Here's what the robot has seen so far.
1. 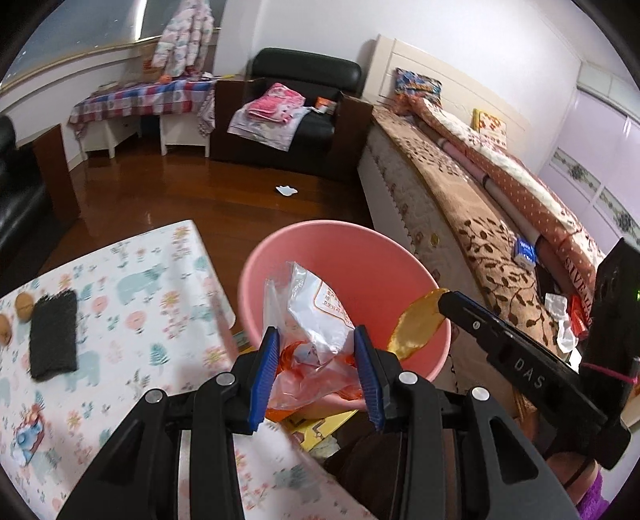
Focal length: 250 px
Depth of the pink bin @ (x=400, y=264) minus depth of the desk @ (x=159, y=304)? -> ~96 millimetres
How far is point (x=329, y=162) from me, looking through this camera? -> ~1385 millimetres
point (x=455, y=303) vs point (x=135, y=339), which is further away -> point (x=135, y=339)
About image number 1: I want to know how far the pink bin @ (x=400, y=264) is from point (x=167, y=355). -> ~290 millimetres
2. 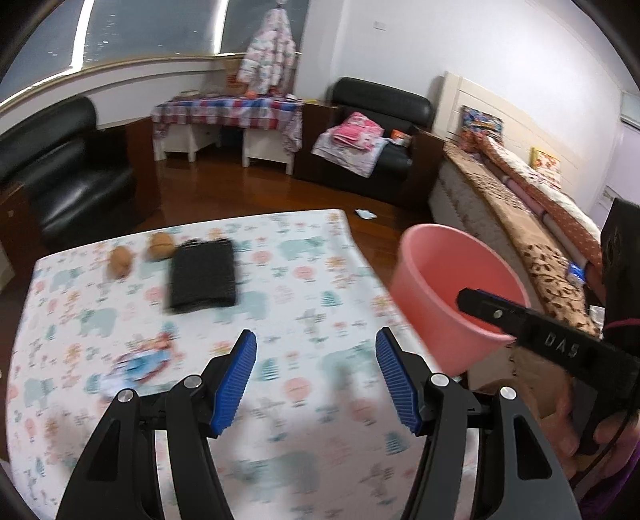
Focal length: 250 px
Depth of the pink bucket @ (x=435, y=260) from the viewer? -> ~402 millimetres
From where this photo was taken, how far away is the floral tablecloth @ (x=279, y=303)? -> ~258 millimetres
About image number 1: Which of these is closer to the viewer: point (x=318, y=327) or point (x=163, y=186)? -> point (x=318, y=327)
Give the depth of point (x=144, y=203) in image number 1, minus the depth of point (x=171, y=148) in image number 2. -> -651 millimetres
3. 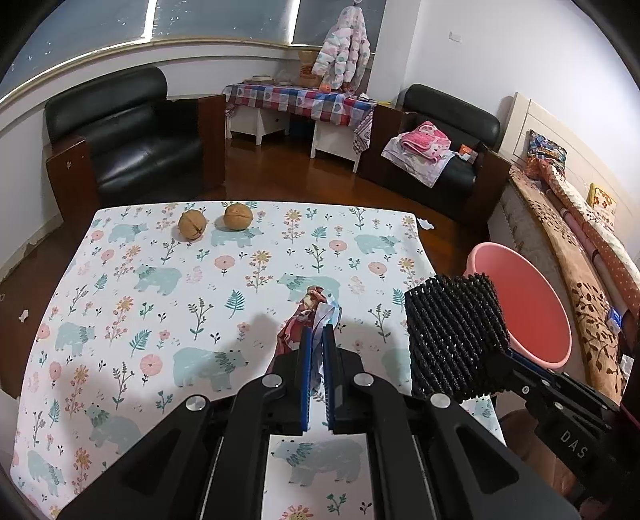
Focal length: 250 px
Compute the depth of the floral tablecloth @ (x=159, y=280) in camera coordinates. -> ~231 millimetres
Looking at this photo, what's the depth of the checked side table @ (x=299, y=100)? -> ~1444 millimetres
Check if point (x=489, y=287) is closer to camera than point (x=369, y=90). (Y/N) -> Y
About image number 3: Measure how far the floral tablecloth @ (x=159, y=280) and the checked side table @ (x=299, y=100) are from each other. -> ~1724 millimetres
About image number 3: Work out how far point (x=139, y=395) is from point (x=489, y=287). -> ~300 millimetres
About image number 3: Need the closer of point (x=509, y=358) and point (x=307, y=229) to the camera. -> point (x=509, y=358)
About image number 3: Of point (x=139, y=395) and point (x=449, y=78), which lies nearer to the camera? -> point (x=139, y=395)
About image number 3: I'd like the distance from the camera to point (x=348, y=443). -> ~156 millimetres
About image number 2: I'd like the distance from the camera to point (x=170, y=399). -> ~61 millimetres
